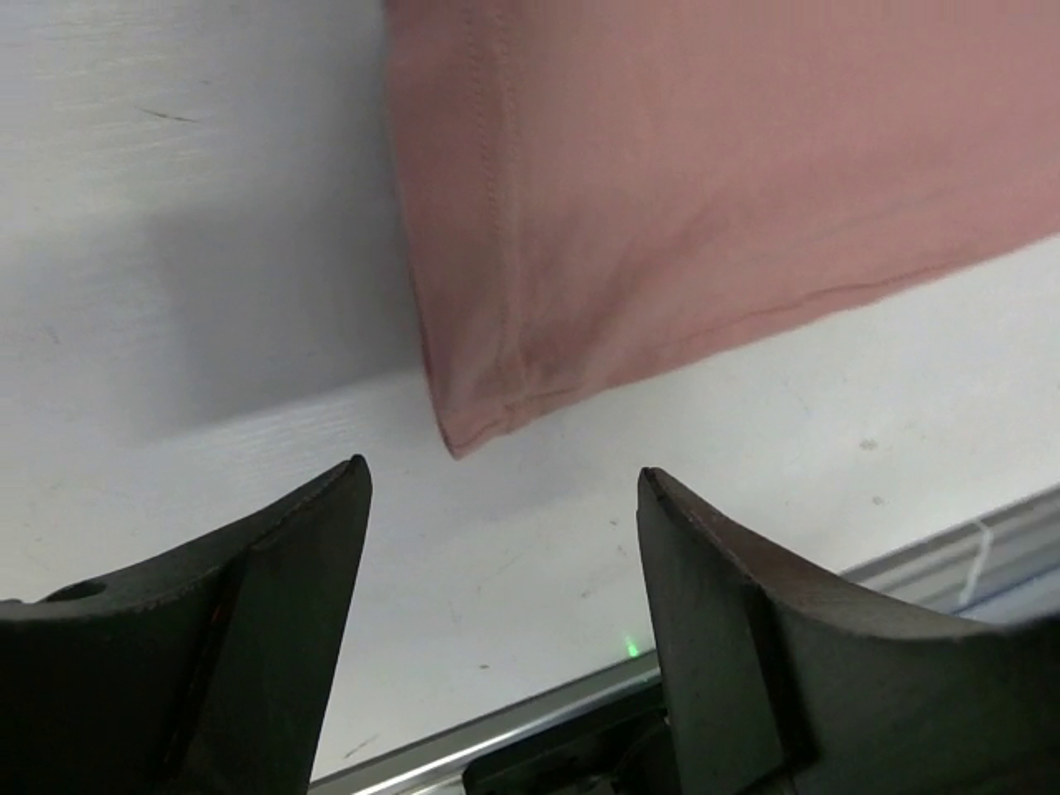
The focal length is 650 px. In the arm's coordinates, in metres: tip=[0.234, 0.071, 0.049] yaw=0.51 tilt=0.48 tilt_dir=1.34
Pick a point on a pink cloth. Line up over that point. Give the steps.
Pink cloth: at (650, 186)
Where the gripper would land: (455, 385)
Error right in the image ≈ 0.057 m
Error up in the image ≈ 0.052 m
Image right, in the arm's axes = (cos(yaw), sin(yaw)) = (cos(0.51), sin(0.51)) = (0.873, 0.488)
Image up, in the arm's axes = (-sin(yaw), cos(yaw)) = (-0.488, 0.873)
Move = error right * image right + error up * image up = 0.057 * (0.873, 0.488) + 0.052 * (-0.488, 0.873) = (0.024, 0.073) m
Target = tip + move = (0.234, 0.071) + (0.024, 0.073) = (0.258, 0.144) m
Distance to move = sqrt(0.024^2 + 0.073^2) = 0.077 m
Lined up to begin with (within 0.02 m)? 0.077 >= 0.02, so no
